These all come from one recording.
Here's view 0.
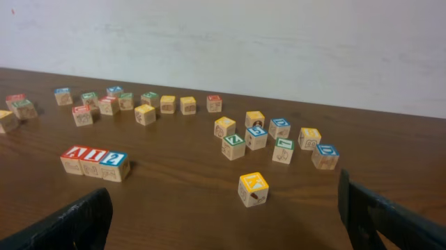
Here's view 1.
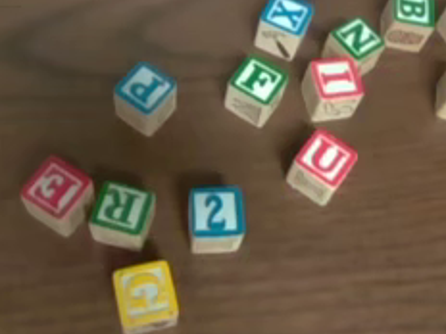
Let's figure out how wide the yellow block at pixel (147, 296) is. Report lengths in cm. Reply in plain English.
Side to side, the width of the yellow block at pixel (147, 296) is about 3.1cm.

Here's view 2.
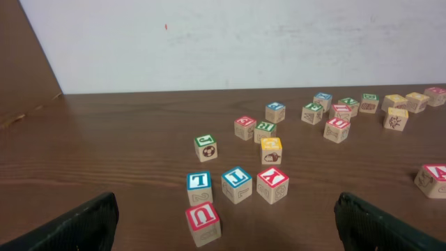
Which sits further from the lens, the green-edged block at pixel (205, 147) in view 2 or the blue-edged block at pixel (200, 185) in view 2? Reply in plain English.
For the blue-edged block at pixel (200, 185) in view 2 versus the green-edged block at pixel (205, 147) in view 2, the deeper object is the green-edged block.

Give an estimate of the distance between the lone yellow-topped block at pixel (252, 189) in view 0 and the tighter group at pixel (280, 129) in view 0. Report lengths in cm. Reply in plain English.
From the lone yellow-topped block at pixel (252, 189) in view 0 to the tighter group at pixel (280, 129) in view 0 it is 17.5cm.

